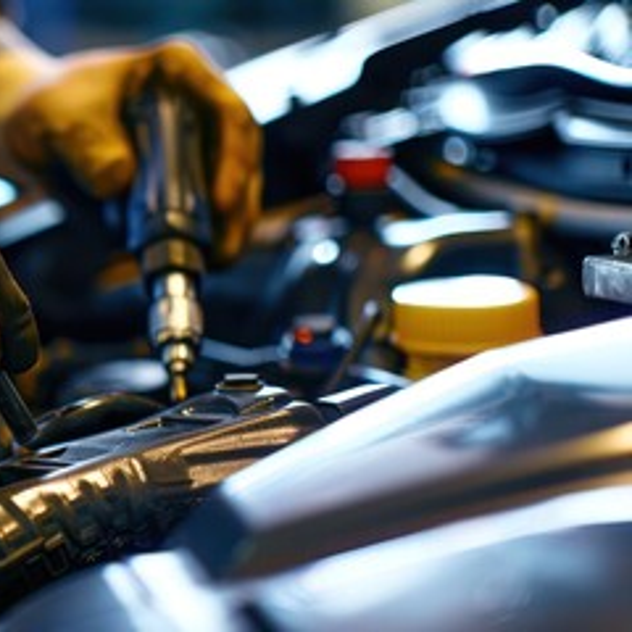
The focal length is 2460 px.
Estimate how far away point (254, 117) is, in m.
1.316
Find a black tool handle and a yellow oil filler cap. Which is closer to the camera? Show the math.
Black tool handle: pixel (169, 180), depth ≈ 124.0 cm
Yellow oil filler cap: pixel (459, 319), depth ≈ 102.6 cm
Comparison: 102.6 < 124.0
Answer: yellow oil filler cap
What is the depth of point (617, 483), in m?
0.765
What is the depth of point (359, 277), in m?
1.177
